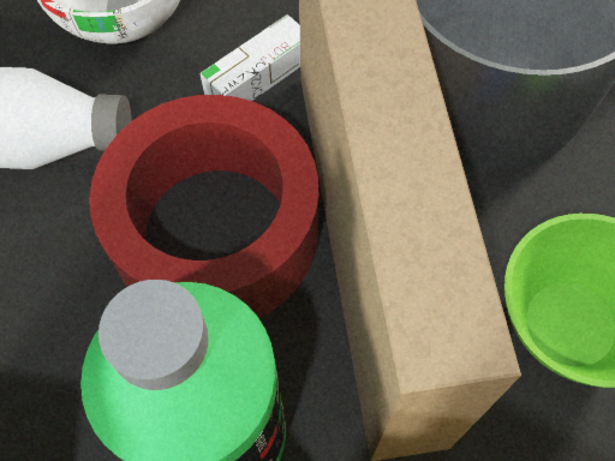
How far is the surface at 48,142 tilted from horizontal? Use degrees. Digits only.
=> 70
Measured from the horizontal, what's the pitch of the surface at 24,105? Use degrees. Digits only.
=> 28
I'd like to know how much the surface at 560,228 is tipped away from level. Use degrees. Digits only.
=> 73
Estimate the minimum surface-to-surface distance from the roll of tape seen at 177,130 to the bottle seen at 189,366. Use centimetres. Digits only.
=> 2
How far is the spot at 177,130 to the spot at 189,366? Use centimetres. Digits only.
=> 19
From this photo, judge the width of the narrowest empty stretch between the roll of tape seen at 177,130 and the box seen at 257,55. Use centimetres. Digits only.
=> 2
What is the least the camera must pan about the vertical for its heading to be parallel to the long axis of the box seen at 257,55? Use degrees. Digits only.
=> 50
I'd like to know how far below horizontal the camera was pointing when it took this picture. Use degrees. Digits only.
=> 64
